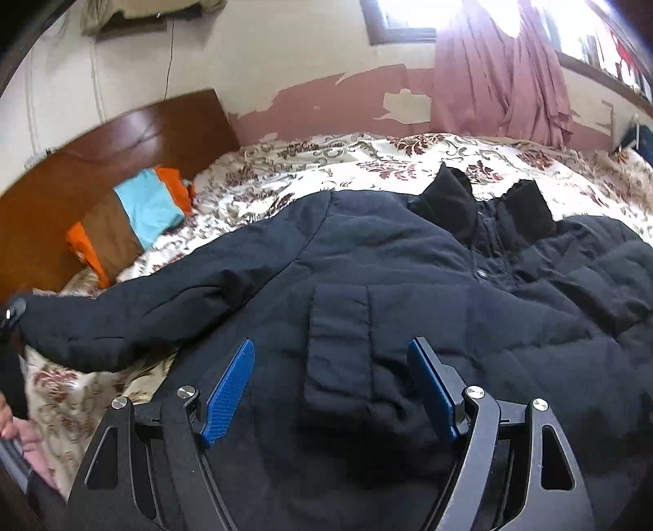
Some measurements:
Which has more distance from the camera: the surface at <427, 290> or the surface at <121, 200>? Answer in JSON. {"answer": "surface at <121, 200>"}
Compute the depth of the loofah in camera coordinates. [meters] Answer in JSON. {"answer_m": null}
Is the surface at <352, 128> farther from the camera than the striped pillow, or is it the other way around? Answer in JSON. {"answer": "surface at <352, 128>"}
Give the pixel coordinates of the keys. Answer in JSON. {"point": null}
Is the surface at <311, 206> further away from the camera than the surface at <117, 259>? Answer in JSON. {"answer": false}
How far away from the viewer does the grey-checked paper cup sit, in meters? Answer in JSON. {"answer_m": null}
